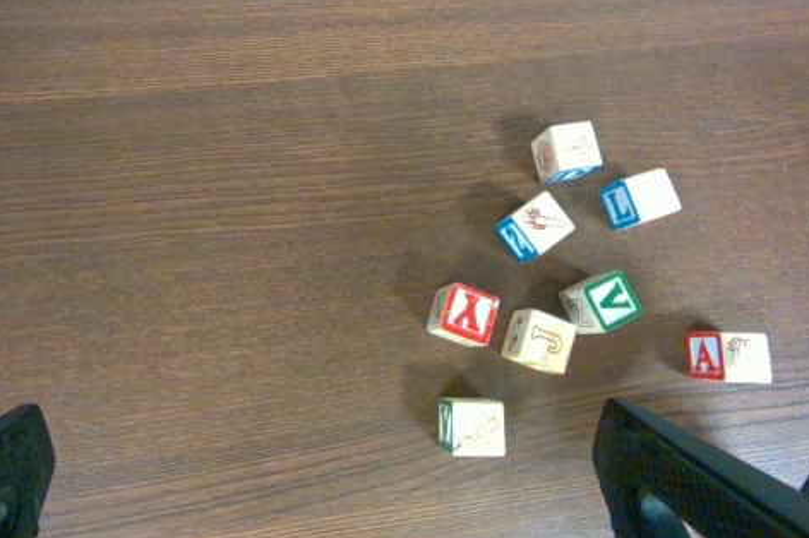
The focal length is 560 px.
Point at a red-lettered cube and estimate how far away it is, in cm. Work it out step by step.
Pixel: (465, 305)
Edge pixels: (434, 305), (494, 325)
Size in the image = sqrt((494 - 434)^2 + (325 - 305)^2) = 63 px
Real size: about 3.7 cm
Depth = focal length * real size / size in the image = 560 * 3.7 / 63 = 32.9 cm
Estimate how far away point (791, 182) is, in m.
0.405
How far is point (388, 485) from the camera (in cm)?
33.6
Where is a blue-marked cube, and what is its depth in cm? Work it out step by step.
Pixel: (537, 227)
Edge pixels: (510, 246), (559, 209)
Size in the image = sqrt((559 - 510)^2 + (246 - 209)^2) = 61 px
Real size: about 3.8 cm
Depth = focal length * real size / size in the image = 560 * 3.8 / 61 = 34.9 cm
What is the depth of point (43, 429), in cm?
9.4
